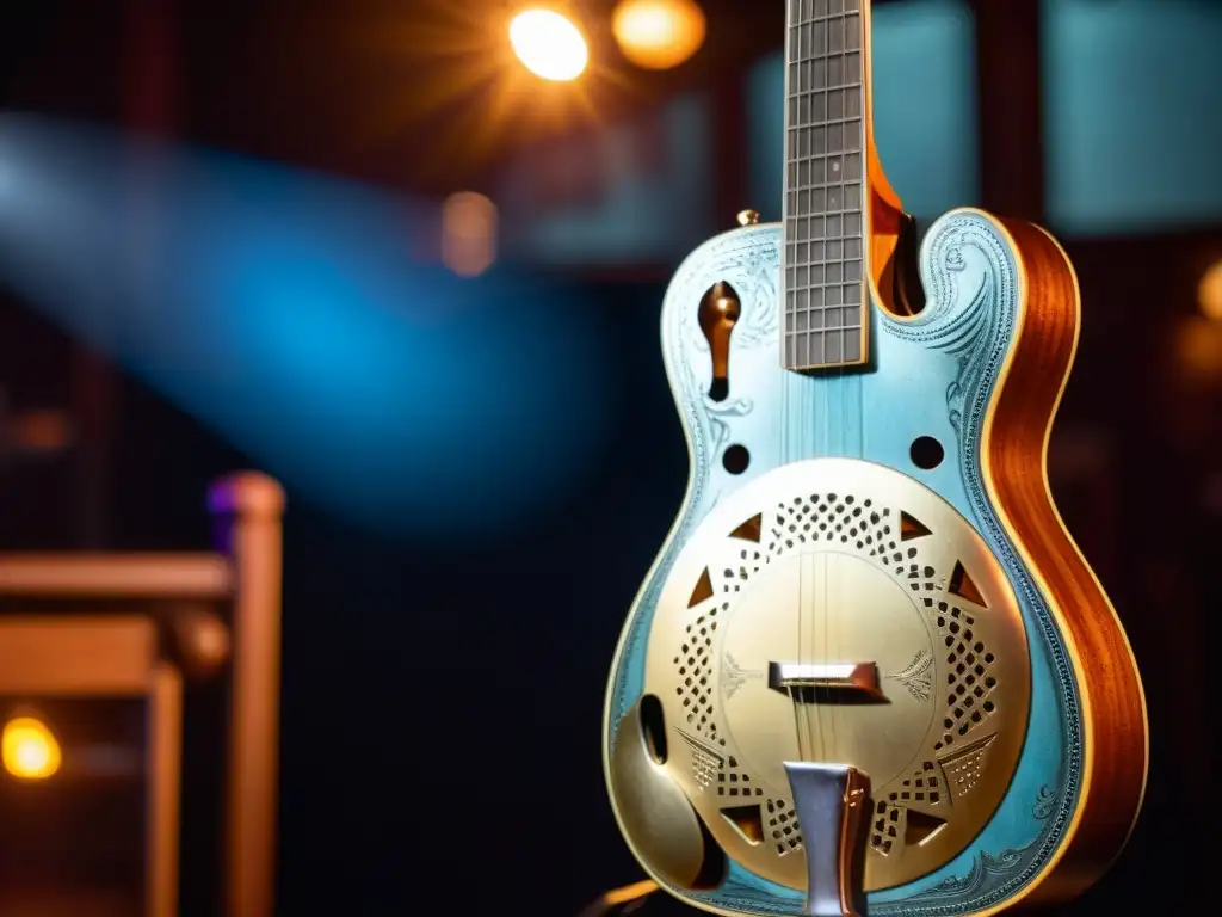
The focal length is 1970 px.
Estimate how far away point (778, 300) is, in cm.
136.1
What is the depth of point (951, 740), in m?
1.241
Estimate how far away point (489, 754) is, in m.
1.789
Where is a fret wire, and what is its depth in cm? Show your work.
Location: (827, 123)
Endpoints: (788, 128), (861, 118)
Size in the image = √((861 − 788)² + (128 − 118)²) = 74 px
True size ≈ 5.0 cm
Depth = focal length × true size / size in the image = 1970 × 5.0 / 74 = 133.1 cm
